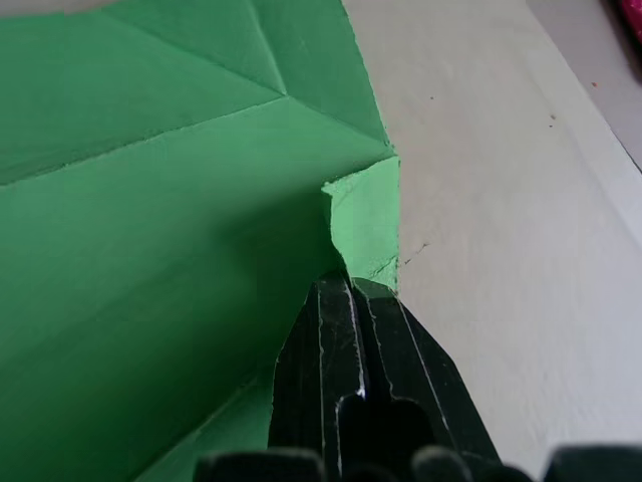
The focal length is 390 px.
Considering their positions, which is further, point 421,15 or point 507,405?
point 421,15

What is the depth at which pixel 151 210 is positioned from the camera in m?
0.107

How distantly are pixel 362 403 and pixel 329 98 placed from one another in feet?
0.360

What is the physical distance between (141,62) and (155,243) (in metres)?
0.059

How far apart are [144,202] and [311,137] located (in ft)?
0.191

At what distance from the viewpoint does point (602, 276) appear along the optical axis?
0.172 m

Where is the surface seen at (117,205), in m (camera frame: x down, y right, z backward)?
(-0.009, -0.054, -0.104)

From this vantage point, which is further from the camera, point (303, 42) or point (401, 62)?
point (401, 62)

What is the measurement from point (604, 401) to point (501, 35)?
196 millimetres

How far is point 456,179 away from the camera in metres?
0.155

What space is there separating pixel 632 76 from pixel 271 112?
1.016 feet

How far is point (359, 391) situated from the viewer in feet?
0.194

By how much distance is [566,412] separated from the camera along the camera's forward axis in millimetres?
132

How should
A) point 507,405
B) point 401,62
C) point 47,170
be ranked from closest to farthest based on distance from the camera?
1. point 47,170
2. point 507,405
3. point 401,62

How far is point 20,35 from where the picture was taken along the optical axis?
10.9cm

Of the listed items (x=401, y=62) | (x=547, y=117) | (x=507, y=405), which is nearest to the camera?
(x=507, y=405)

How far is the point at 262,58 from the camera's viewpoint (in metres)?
0.139

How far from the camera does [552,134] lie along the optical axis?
0.205 m

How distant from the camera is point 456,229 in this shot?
144 mm

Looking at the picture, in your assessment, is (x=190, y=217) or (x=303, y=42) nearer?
(x=190, y=217)

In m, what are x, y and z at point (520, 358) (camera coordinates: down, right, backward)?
(0.041, 0.068, -0.132)

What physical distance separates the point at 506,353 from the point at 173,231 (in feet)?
0.371

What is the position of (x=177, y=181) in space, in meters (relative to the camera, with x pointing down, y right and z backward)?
(-0.017, -0.041, -0.113)
